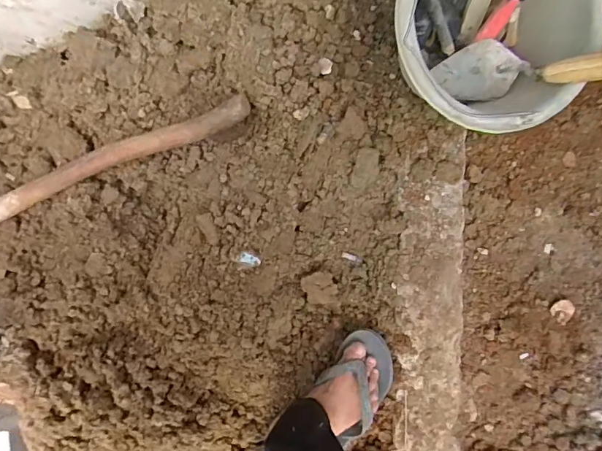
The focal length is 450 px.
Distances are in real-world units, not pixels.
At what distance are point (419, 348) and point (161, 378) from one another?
0.42m

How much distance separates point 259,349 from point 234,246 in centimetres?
18.0

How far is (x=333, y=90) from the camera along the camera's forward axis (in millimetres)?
636

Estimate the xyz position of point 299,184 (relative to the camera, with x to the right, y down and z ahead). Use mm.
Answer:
(-1, -61, 661)

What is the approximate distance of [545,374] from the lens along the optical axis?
712 mm

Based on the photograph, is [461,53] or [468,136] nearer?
[461,53]

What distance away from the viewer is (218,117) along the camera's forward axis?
0.65 m

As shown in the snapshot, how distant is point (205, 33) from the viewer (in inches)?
26.38

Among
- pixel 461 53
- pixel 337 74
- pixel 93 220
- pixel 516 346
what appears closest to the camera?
pixel 461 53

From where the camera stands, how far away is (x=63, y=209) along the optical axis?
0.81 metres

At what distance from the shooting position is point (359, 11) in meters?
0.66

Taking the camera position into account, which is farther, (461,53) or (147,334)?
(147,334)

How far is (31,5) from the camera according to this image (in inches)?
29.31

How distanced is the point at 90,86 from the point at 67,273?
36.9 centimetres

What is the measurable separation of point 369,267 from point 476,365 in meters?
0.24

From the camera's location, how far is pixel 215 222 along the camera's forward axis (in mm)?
698

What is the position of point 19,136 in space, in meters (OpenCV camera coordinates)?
(-0.567, -0.179, 0.920)

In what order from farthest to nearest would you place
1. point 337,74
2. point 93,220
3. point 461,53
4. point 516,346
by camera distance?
point 93,220
point 516,346
point 337,74
point 461,53

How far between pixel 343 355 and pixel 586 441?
0.40 m

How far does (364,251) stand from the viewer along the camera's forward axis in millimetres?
722

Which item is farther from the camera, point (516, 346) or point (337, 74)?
point (516, 346)

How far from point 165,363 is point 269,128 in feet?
1.37

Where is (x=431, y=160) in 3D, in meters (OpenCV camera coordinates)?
(0.197, -0.098, 0.676)
